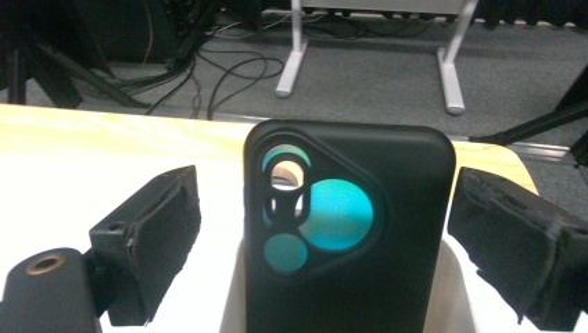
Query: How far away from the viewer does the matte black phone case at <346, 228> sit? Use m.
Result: 0.108
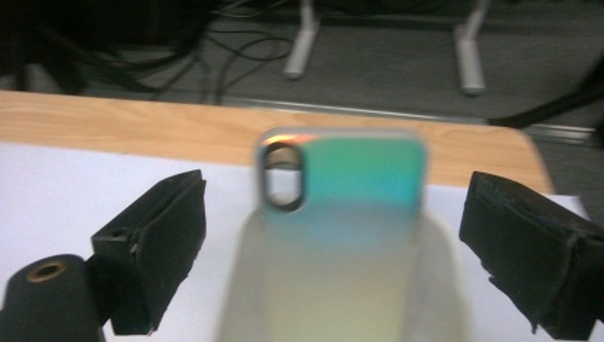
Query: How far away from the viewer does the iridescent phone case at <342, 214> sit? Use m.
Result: 0.138
